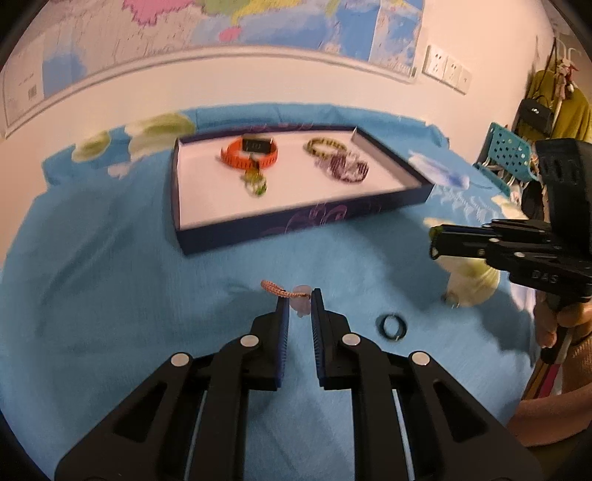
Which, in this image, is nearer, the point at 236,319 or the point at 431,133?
the point at 236,319

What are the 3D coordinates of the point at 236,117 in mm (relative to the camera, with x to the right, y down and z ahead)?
(-103, -206, 338)

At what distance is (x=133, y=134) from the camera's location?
0.273m

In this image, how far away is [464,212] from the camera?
28.0 centimetres

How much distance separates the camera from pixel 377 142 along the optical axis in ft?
1.084

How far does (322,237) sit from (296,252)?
3.1cm

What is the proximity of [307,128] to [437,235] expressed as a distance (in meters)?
0.266

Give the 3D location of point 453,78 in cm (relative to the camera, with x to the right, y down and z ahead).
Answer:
(45.4, -46.7, 42.0)

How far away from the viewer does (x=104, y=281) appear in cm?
13.5

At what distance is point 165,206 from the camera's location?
203 mm

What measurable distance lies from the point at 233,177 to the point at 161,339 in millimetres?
190

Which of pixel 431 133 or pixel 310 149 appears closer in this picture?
pixel 310 149

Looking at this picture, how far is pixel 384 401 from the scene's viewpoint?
0.049m

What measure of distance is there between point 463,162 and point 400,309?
0.524 metres

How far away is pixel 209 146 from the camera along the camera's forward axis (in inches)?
11.02

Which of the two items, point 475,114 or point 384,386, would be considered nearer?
point 384,386

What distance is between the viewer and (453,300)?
17.1 centimetres

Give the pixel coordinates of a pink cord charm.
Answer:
[279, 291]
